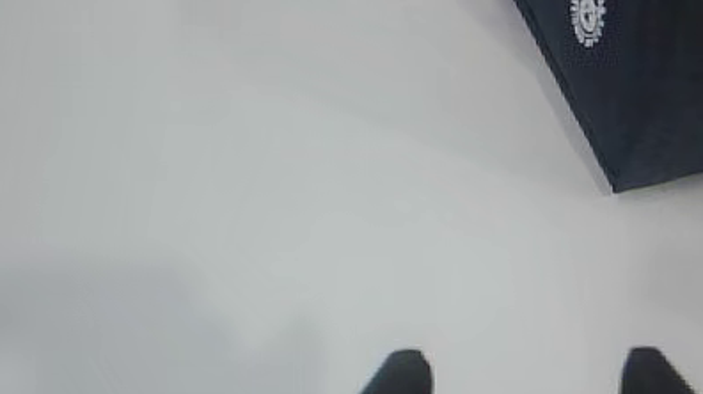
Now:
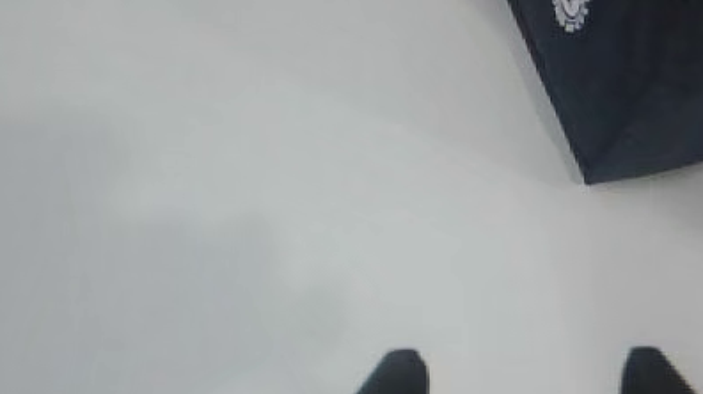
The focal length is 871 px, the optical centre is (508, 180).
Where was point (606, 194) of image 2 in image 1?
[633, 202]
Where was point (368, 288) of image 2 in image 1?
[405, 296]
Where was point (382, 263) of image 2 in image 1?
[419, 273]
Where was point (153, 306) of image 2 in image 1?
[203, 319]
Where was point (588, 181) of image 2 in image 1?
[616, 190]
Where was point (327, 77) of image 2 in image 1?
[365, 110]
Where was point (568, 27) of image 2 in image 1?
[588, 42]
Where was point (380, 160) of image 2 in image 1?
[416, 181]
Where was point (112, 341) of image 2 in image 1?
[164, 352]
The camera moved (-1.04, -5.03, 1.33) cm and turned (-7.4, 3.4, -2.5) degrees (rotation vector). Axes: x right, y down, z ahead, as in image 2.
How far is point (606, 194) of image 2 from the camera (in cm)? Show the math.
Match in image 1: (633, 202)
Lens distortion: small
Corrected for the turn = (633, 202) rotated by (7.4, -3.4, 2.5) degrees = (582, 94)
Shift in y = 94 - 194 = -100 px
Pixels from centre = 94 - 180 = -86 px
Depth = (focal length * move down - pixels from centre * move ahead) / shift = (871 * (-5.03) - (-86) * 1.33) / (-100) = (-4381.13 - (-114.38)) / (-100) = -4266.75 / (-100) = 42.7 cm
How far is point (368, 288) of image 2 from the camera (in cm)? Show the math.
Match in image 1: (405, 296)
Lens distortion: small
Corrected for the turn = (405, 296) rotated by (7.4, -3.4, 2.5) degrees = (351, 178)
Shift in y = 178 - 288 = -110 px
Pixels from centre = 178 - 180 = -2 px
Depth = (focal length * move down - pixels from centre * move ahead) / shift = (871 * (-5.03) - (-2) * 1.33) / (-110) = (-4381.13 - (-2.66)) / (-110) = -4378.47 / (-110) = 39.8 cm
